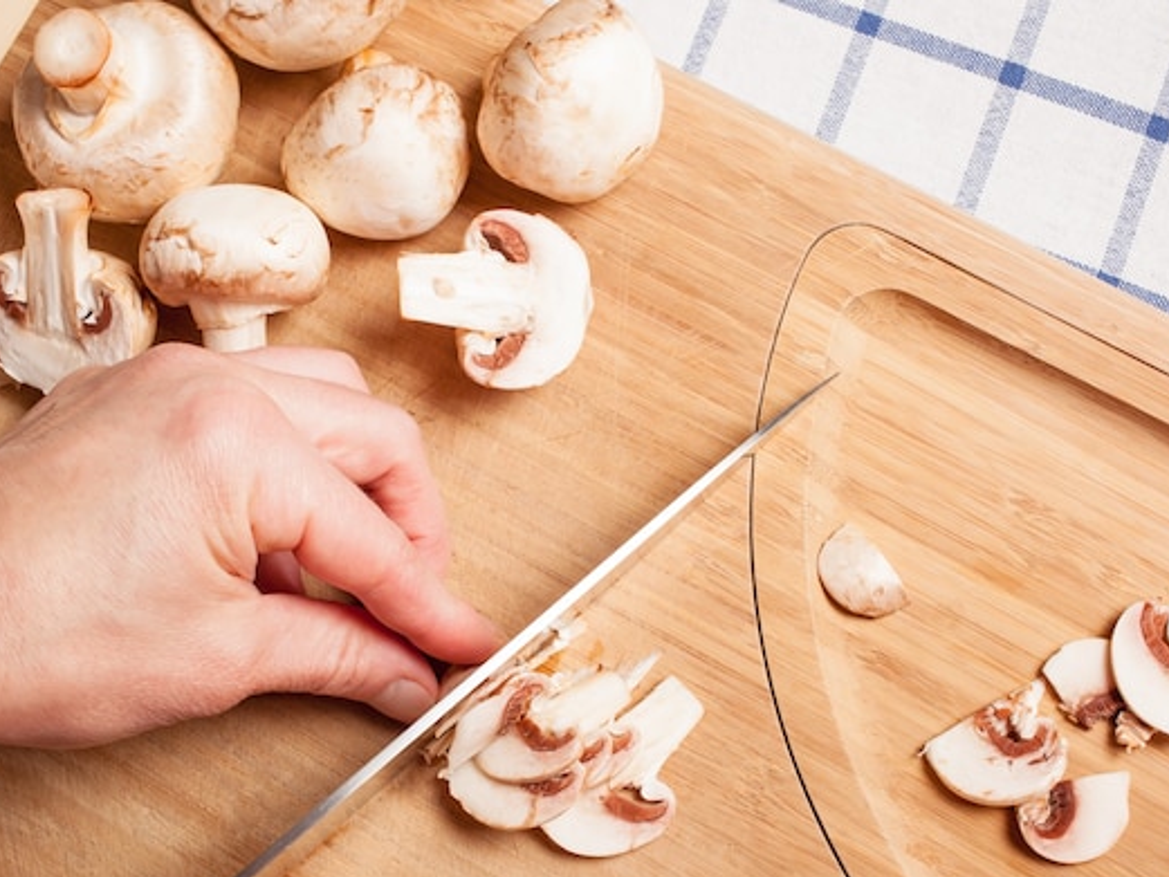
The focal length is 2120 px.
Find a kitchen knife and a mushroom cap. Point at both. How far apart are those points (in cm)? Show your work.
Kitchen knife: at (404, 745), depth ≈ 47.1 cm
Mushroom cap: at (234, 252), depth ≈ 49.0 cm
Gap across the image ≈ 12.0 cm
Depth gap = 49.0 - 47.1 = 1.9 cm
Total distance = sqrt(gap across the image^2 + depth gap^2) = sqrt(12.0^2 + 1.9^2) = 12.1 cm
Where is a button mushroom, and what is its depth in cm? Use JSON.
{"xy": [57, 301], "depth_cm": 50.3}
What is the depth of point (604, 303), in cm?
52.0
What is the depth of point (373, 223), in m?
0.508
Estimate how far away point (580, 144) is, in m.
0.499
